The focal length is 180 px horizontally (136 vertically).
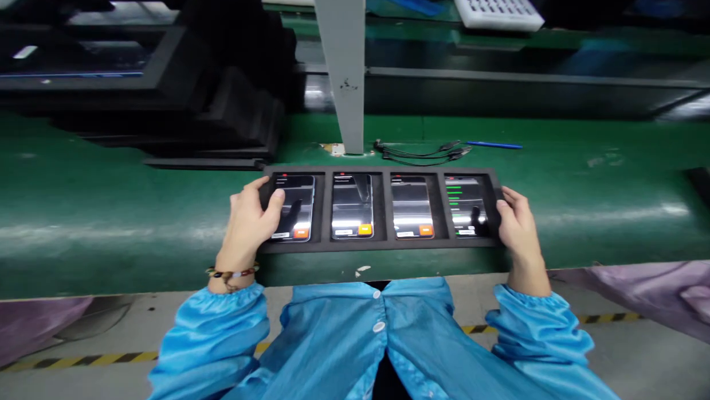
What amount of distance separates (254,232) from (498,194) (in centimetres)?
46.7

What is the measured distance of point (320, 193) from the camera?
1.224 feet

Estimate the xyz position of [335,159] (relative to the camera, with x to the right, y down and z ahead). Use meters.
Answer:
(-0.042, -0.122, 0.410)

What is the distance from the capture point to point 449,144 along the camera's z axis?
40.5 cm

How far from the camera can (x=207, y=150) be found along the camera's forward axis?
324mm

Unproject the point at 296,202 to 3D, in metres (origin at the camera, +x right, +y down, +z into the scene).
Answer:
(-0.123, 0.005, 0.402)

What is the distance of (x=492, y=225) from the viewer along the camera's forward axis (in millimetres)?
336

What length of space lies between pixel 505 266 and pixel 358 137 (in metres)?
0.427

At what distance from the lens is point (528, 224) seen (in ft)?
0.908

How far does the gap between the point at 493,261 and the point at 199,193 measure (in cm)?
62.6

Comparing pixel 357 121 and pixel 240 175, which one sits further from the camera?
pixel 240 175

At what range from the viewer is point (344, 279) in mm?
334

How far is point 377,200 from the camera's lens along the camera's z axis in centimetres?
36.9

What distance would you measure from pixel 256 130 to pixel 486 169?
475 mm

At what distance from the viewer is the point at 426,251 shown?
1.115ft

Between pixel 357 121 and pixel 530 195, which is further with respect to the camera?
pixel 530 195

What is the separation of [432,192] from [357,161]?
18.9 cm

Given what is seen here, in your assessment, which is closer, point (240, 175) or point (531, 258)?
point (531, 258)

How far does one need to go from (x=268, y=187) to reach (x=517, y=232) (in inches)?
18.27

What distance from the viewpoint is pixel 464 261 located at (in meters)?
0.332

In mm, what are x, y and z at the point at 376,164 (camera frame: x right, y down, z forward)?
(50, -108, 398)
